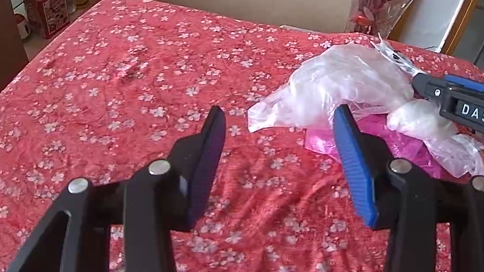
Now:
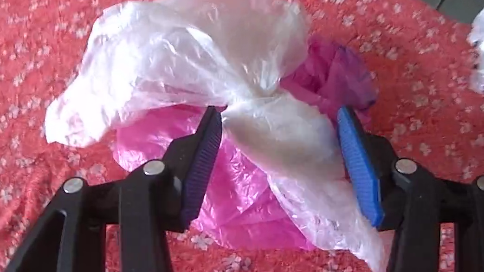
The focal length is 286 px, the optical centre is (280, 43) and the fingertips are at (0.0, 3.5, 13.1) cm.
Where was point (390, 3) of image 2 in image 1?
[451, 63]
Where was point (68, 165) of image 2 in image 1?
[265, 155]
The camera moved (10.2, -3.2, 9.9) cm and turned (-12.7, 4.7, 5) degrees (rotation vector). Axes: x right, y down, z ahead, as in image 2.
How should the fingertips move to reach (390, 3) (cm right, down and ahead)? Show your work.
In image 1: (451, 63)
Lens distortion: too large to triangulate
Depth by eye ≈ 27.4 cm
Right of the camera ≈ 11.3 cm
Down from the camera ≈ -4.1 cm
From the fingertips = (right, down, depth) − fingertips = (11.3, -4.1, 27.4) − (0.0, 3.5, 13.1) = (11.3, -7.6, 14.3) cm
Would the fingertips close on that exact spot? no
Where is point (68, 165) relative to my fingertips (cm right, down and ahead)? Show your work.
In image 1: (265, 155)
Lens distortion: too large to triangulate
Depth by eye ≈ 12.4 cm
Right of the camera ≈ -12.6 cm
Down from the camera ≈ 7.2 cm
From the fingertips = (right, down, depth) − fingertips = (-12.6, 7.2, 12.4) − (0.0, 3.5, 13.1) = (-12.6, 3.7, -0.7) cm
Would the fingertips close on that exact spot? no
